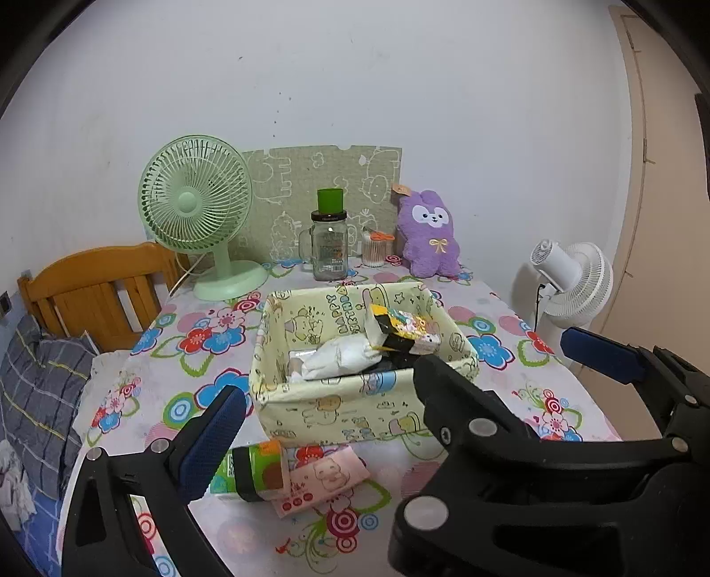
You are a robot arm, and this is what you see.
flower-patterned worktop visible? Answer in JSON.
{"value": true}
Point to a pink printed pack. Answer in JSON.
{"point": [323, 480]}
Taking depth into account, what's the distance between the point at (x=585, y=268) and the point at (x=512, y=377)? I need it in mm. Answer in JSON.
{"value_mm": 571}
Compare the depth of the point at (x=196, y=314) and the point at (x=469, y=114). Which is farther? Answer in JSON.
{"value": "point at (x=469, y=114)"}
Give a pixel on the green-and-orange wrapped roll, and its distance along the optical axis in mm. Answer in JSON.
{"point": [253, 465], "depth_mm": 200}
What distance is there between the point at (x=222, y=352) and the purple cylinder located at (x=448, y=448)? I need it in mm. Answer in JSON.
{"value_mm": null}
